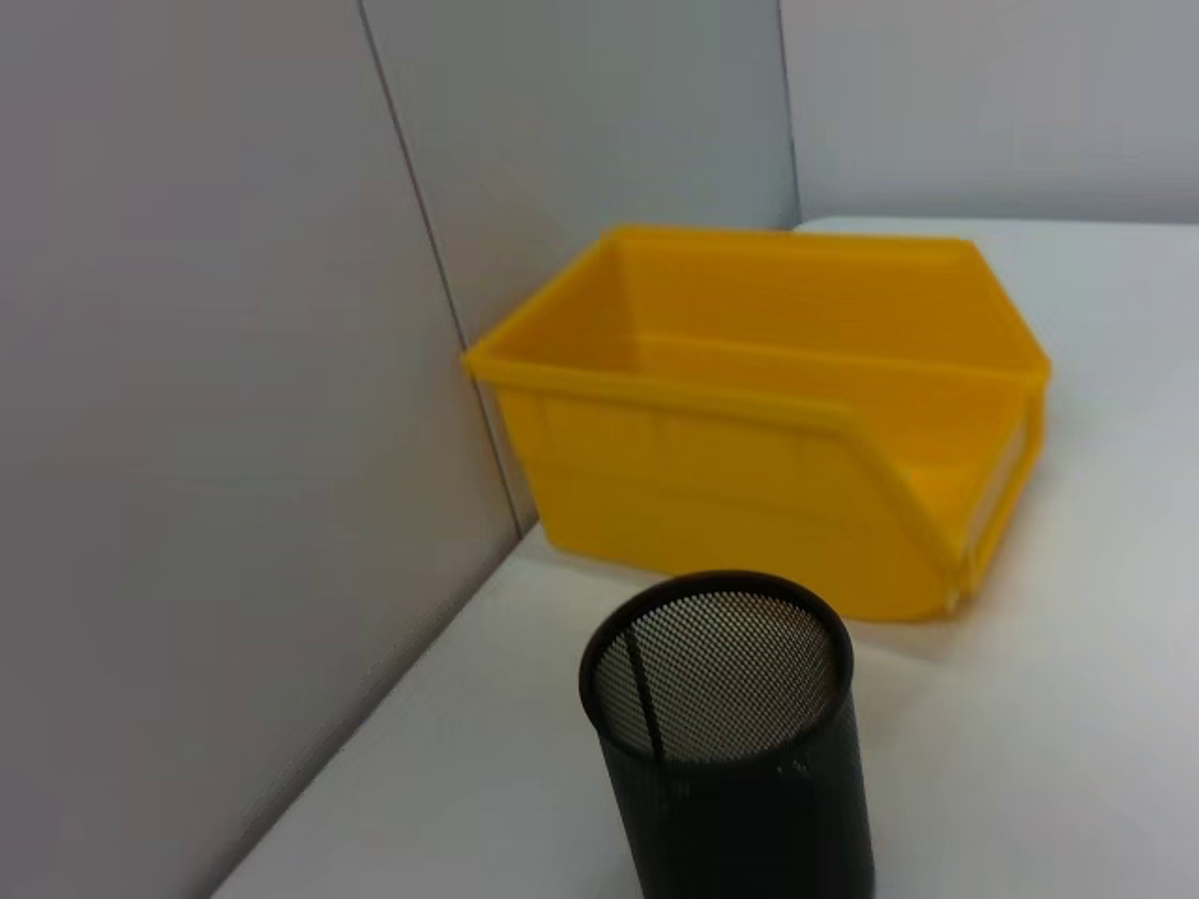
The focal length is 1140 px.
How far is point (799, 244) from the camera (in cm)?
53.5
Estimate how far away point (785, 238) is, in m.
0.539
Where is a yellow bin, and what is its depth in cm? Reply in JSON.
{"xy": [800, 407], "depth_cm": 41.9}
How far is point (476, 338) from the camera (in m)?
0.546
